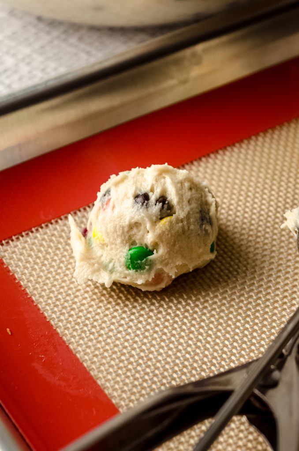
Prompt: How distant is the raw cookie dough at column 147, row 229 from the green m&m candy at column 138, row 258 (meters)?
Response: About 0.011 m.

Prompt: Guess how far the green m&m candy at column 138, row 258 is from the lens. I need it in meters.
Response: The camera is 0.298 m from the green m&m candy at column 138, row 258.

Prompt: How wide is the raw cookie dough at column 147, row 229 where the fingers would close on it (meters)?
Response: Close to 0.055 m.

